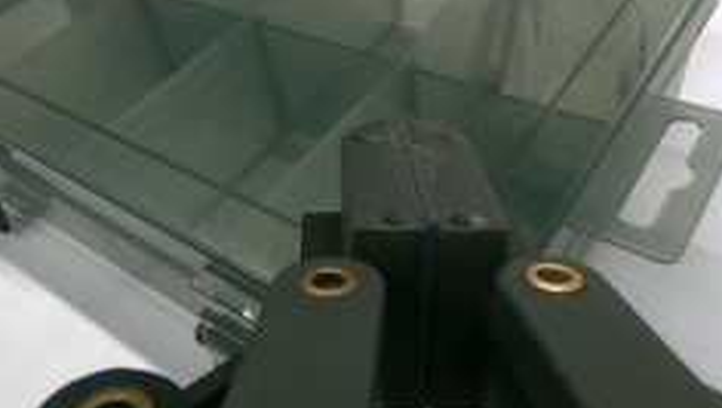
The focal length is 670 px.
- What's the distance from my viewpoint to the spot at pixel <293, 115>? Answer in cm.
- 19.7 centimetres.
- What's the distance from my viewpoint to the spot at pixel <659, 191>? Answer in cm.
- 16.8 centimetres.
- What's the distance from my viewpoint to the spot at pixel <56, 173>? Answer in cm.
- 14.5 centimetres.
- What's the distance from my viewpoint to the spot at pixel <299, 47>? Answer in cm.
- 18.5 centimetres.
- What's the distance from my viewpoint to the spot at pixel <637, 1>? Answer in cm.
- 15.9 centimetres.
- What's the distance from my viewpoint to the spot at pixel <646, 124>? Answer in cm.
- 14.3 centimetres.
